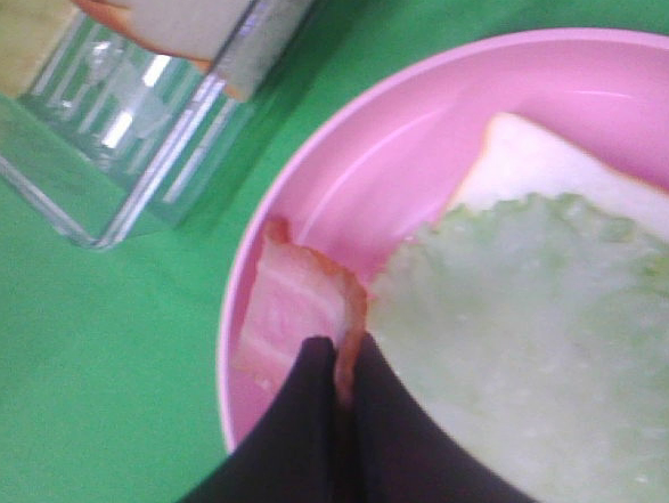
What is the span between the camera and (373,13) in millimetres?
215

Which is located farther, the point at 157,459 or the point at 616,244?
the point at 157,459

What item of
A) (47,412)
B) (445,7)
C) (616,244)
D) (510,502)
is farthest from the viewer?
(47,412)

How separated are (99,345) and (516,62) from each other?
20.5cm

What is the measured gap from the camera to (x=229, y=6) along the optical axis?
0.168 m

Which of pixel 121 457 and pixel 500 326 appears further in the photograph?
pixel 121 457

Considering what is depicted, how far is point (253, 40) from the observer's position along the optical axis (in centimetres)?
19.0

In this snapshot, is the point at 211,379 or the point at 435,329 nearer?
the point at 435,329

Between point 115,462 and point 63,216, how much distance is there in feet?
0.390

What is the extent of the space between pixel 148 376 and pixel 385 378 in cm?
17.7

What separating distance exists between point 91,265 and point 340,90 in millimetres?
135

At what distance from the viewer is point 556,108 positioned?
188 mm

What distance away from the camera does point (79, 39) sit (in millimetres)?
250

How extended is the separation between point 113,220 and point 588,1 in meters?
0.179

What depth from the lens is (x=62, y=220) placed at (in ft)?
0.644

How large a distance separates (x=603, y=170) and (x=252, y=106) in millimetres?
132

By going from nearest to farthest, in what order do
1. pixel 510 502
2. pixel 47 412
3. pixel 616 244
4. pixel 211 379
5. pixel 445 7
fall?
pixel 510 502 < pixel 616 244 < pixel 445 7 < pixel 211 379 < pixel 47 412

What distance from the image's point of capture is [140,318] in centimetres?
24.8

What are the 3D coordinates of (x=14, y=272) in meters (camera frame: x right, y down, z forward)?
(-0.150, 0.009, 0.268)

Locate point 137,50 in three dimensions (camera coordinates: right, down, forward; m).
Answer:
(-0.084, -0.086, 0.241)

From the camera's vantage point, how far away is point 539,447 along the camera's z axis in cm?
17.6

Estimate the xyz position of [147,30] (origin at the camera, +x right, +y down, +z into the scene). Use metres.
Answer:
(-0.049, -0.058, 0.147)

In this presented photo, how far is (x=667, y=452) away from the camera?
16.6cm
